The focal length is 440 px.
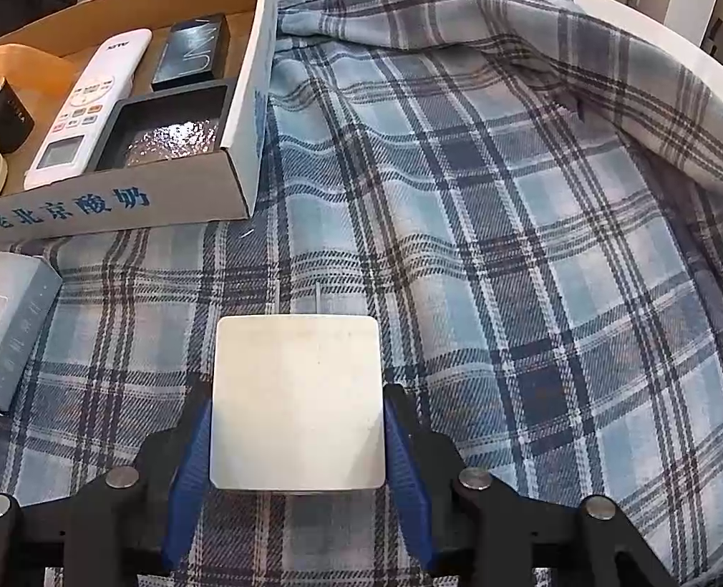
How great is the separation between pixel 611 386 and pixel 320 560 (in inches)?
4.23

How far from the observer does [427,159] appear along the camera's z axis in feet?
0.59

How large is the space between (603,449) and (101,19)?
36.9 cm

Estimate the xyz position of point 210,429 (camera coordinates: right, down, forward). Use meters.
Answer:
(-0.037, 0.035, 0.103)

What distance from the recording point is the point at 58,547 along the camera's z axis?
0.06 meters

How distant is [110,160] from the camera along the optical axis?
0.17m

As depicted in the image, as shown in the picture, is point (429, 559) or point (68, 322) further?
point (68, 322)

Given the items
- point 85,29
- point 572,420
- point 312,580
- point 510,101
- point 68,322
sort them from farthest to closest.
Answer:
1. point 85,29
2. point 510,101
3. point 68,322
4. point 572,420
5. point 312,580

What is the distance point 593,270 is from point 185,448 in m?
0.15

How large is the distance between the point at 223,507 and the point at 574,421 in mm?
112

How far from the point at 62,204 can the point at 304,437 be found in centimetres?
13.2

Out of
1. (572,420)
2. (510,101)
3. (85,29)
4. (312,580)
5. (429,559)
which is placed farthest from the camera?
(85,29)

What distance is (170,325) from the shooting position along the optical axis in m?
0.14

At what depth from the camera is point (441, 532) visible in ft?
0.23

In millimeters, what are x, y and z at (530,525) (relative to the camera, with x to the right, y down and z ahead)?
(33, 43, 70)

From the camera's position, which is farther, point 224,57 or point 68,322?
point 224,57

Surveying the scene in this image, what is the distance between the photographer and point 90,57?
9.20 inches

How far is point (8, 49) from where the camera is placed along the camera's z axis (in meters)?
0.17

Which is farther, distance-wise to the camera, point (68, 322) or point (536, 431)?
point (68, 322)

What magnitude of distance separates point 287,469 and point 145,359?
0.07 m

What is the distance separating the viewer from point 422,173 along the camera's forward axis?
17.6cm

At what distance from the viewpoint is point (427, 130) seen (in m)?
0.19

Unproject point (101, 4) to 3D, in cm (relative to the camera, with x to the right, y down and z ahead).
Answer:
(-17.1, -20.2, 21.5)
